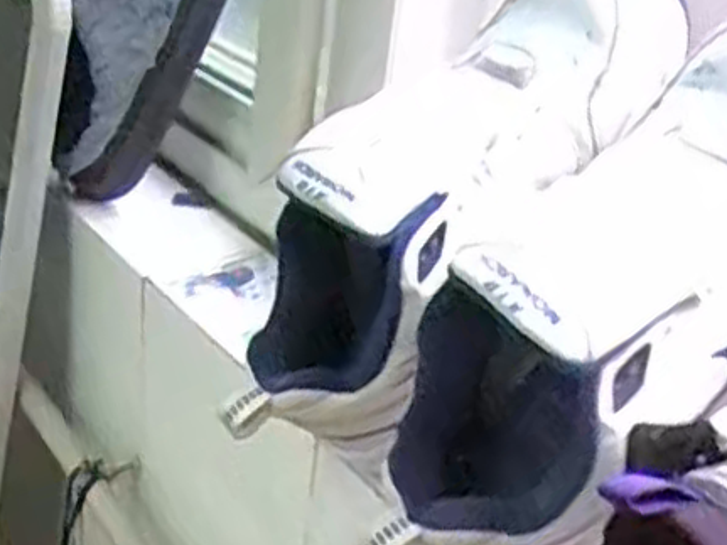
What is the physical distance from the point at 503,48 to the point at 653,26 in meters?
0.065

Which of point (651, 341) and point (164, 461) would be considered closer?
point (651, 341)

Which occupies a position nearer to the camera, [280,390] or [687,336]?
[687,336]

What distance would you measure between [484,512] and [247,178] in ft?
1.427

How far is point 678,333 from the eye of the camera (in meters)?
0.392

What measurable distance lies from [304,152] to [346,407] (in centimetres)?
11.7

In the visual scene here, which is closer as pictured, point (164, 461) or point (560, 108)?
point (560, 108)

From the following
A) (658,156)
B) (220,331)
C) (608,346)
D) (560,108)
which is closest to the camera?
(608,346)

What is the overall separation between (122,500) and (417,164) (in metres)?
0.462

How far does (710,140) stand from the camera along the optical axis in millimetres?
421

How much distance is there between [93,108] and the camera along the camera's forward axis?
0.727m

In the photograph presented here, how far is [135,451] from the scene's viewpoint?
0.809 m

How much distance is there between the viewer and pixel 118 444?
808mm

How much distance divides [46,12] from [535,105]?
0.335 metres

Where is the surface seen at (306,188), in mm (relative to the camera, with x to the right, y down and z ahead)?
(-24, -36, 455)

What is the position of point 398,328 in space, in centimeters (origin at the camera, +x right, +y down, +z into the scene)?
(1.5, 2.4, 45.8)

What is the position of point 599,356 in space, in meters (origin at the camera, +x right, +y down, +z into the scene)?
(0.080, 0.029, 0.370)

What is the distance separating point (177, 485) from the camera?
80.6 cm

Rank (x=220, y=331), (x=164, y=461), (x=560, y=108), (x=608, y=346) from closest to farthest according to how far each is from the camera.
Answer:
(x=608, y=346)
(x=560, y=108)
(x=220, y=331)
(x=164, y=461)

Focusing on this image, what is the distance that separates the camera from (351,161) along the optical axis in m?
0.451

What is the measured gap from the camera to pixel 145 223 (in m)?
0.793

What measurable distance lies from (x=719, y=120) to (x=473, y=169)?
0.098m

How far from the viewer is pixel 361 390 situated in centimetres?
48.5
